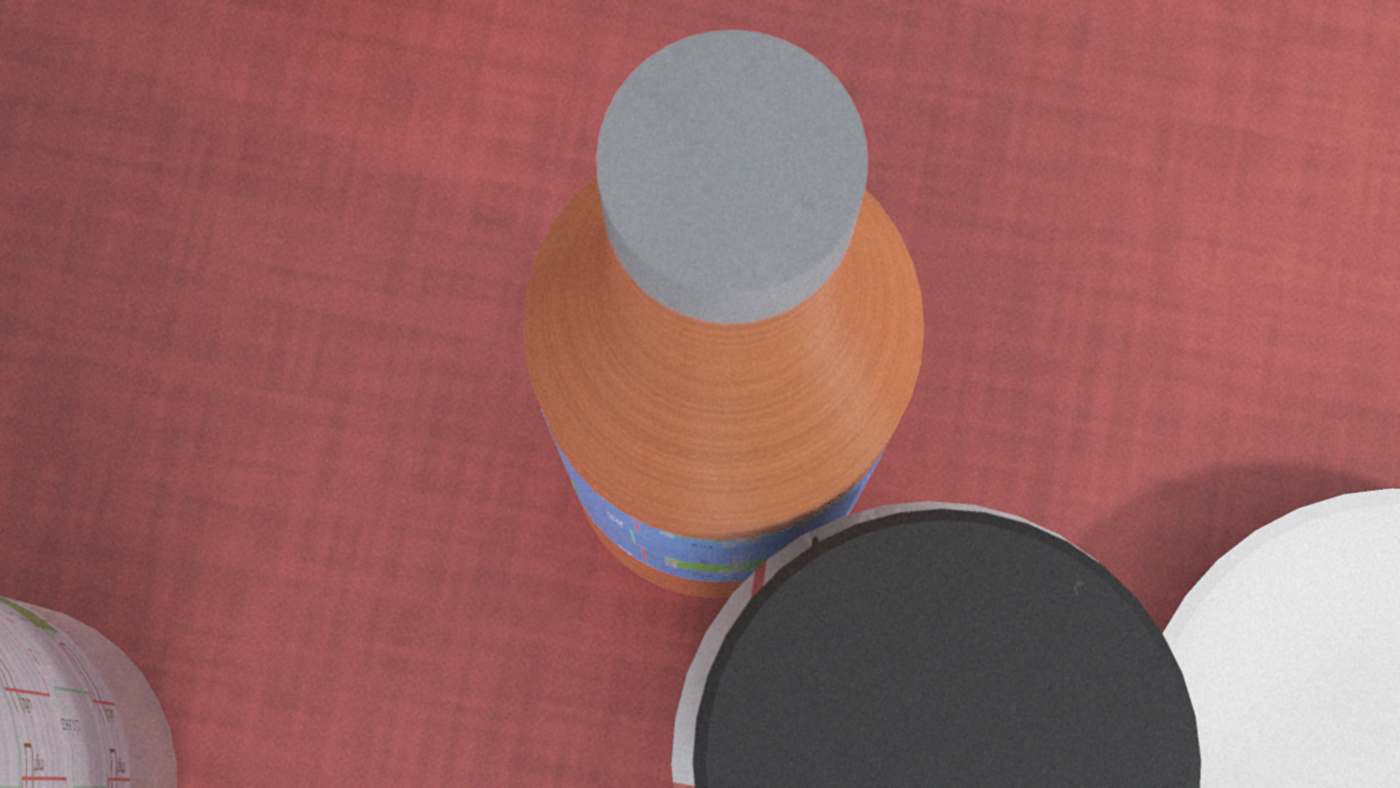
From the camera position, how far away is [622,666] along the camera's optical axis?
0.48 metres

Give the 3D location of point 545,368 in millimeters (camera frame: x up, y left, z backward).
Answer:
(4, 23, -341)

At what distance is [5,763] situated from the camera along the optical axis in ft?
1.17

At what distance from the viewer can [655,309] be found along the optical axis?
281mm

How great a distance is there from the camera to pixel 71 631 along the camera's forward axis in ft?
1.48

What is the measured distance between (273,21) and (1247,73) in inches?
8.21

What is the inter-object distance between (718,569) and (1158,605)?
11.2 centimetres

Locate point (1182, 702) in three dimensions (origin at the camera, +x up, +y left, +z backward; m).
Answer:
(-0.045, -0.071, -0.345)

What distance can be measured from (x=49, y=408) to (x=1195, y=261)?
242 mm

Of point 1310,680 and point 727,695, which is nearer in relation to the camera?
point 727,695

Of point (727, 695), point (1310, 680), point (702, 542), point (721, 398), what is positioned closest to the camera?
point (721, 398)

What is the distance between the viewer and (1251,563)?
0.46 m

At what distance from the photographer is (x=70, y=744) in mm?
397

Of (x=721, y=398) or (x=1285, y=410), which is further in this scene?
(x=1285, y=410)

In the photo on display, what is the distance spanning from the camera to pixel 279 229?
1.621 feet

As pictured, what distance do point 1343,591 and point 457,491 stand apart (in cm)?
18.2

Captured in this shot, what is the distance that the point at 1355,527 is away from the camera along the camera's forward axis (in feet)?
1.53
